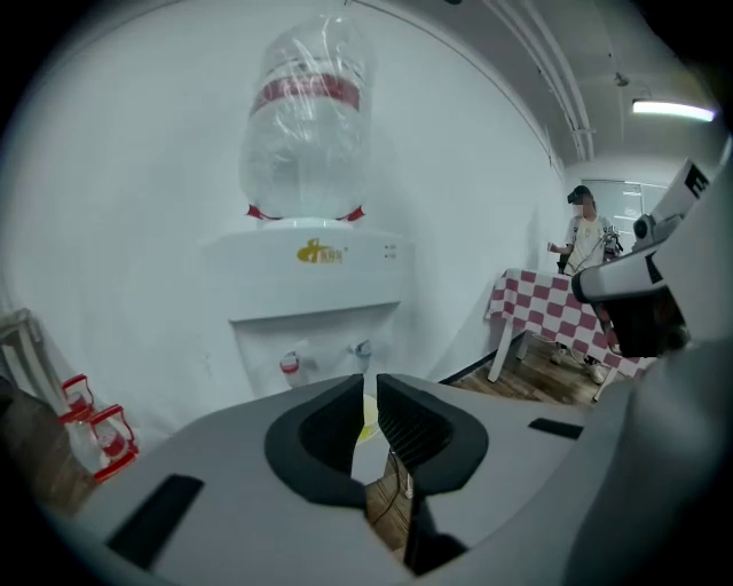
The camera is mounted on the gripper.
[INFO] camera-to-spot at pixel 242,260 distance: 156 mm
[INFO] depth of the spot at pixel 353,255: 210 mm
[INFO] distance from camera to the spot at pixel 304,351: 244 mm
[INFO] distance from the spot at pixel 411,260 to the spot at pixel 353,255: 95 mm
[INFO] camera-to-spot at pixel 281,276 distance: 178 mm
